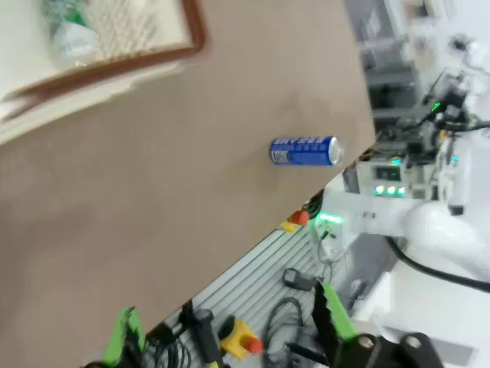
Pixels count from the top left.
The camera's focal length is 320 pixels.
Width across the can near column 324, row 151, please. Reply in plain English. The width of the can near column 324, row 151 is 5.0 cm.
